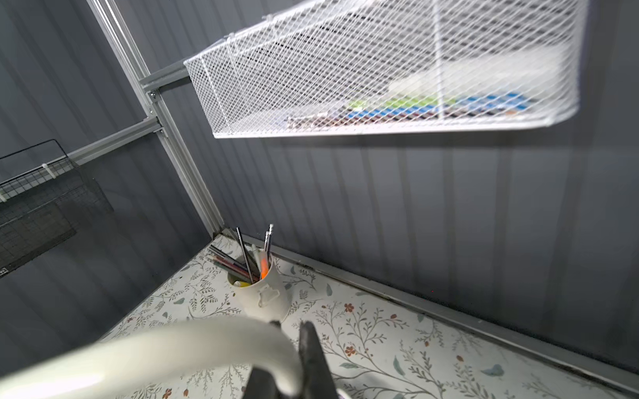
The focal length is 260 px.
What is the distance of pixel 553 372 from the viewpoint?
36.7 centimetres

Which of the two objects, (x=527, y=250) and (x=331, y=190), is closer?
(x=527, y=250)

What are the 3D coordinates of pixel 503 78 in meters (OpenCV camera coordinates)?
(0.120, -0.075, 0.183)

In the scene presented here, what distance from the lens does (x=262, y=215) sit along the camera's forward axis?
0.70 meters

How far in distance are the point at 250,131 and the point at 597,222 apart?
38.4 centimetres

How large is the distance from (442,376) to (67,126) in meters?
0.86

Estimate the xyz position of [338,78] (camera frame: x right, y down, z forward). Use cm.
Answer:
(2.1, -13.5, 31.2)

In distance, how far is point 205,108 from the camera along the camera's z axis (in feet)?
1.18

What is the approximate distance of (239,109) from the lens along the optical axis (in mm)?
344

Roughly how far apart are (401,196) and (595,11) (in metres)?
0.25

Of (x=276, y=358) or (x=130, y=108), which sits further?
(x=130, y=108)

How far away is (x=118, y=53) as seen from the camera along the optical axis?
1.986ft

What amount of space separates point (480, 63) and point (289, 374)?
22.0 centimetres

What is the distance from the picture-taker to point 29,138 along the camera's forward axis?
0.50 metres

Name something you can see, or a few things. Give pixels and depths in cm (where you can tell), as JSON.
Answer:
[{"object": "white cord", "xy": [133, 359]}, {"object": "pen cup", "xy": [261, 292], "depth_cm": 46.1}]

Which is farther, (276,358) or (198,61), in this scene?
(198,61)

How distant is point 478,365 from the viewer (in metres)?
0.39

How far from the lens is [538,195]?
312mm
